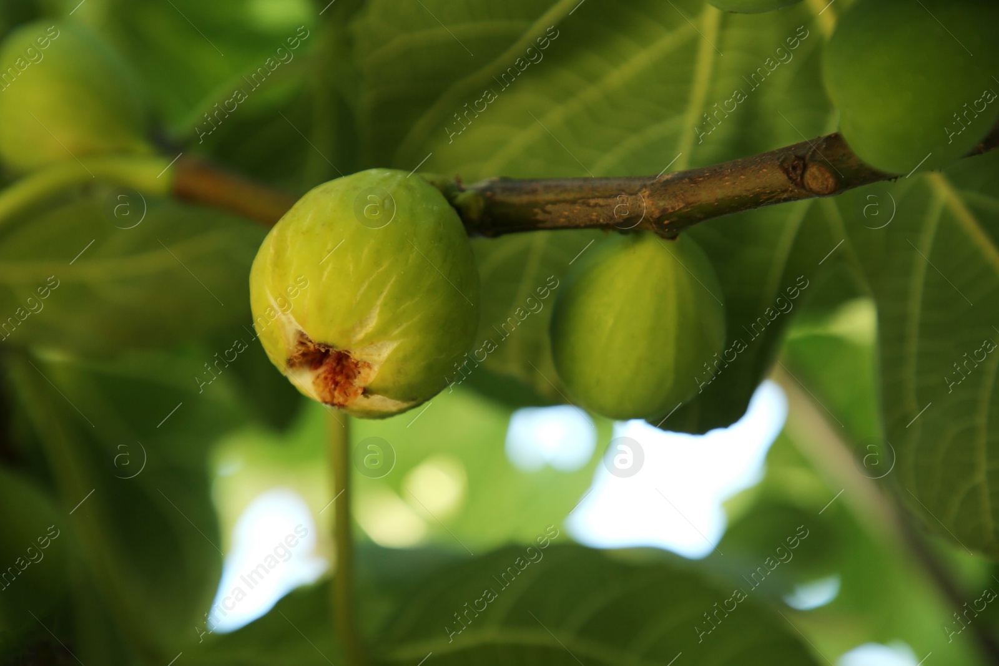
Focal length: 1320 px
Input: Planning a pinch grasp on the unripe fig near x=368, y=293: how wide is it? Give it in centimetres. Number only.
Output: 4.0
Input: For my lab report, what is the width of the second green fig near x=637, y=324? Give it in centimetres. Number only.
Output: 3.7
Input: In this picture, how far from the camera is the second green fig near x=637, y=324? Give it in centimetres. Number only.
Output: 25.1
